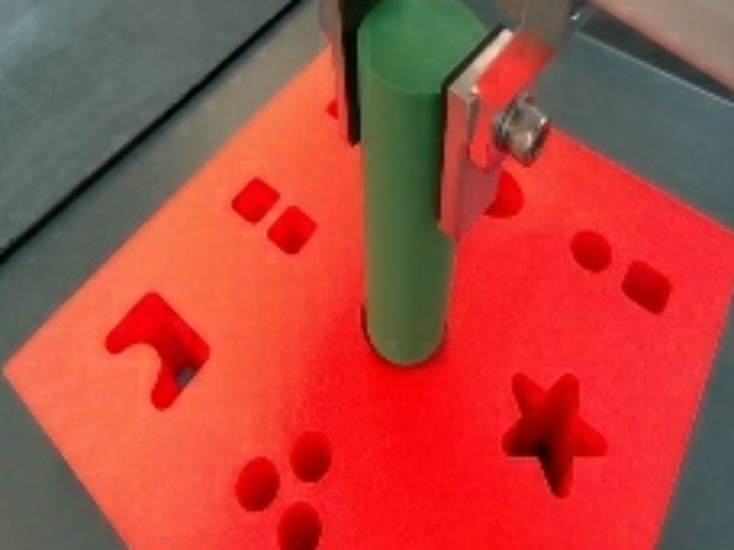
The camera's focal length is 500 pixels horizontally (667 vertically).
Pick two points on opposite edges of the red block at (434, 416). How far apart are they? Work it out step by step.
Physical size ≈ 24.0 cm
Edge pixels: (72, 302), (671, 491)
Size in pixels = sqrt((671 - 72)^2 + (491 - 302)^2) = 628 px
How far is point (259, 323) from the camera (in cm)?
20.6
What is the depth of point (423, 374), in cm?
19.3
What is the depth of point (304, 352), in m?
0.20
